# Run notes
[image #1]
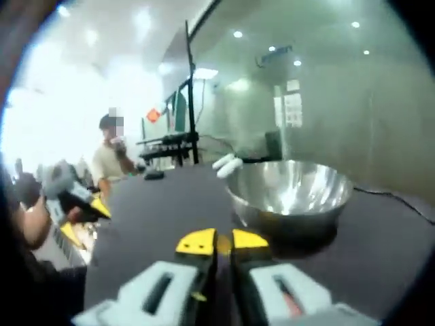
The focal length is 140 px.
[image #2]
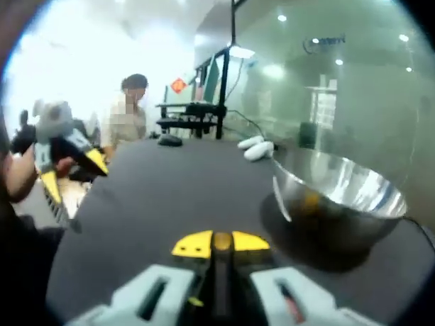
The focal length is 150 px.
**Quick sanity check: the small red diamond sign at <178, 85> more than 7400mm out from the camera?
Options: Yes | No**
No

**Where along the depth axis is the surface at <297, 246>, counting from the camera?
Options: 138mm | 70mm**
138mm

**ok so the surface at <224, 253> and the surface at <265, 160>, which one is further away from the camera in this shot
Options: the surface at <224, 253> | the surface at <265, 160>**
the surface at <265, 160>

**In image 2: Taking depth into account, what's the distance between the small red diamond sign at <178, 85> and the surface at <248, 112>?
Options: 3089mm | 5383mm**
3089mm

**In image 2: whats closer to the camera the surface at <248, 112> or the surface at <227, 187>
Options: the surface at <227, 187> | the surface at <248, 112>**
the surface at <227, 187>

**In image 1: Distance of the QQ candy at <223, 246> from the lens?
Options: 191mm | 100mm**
191mm

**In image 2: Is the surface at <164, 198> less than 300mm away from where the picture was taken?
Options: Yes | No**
Yes

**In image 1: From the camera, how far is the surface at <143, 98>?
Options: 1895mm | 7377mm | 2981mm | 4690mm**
2981mm

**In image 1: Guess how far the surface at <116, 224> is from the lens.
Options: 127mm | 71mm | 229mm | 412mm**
229mm

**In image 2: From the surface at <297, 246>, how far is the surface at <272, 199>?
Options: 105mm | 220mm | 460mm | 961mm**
105mm

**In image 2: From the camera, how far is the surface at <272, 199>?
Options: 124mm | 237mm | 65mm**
237mm

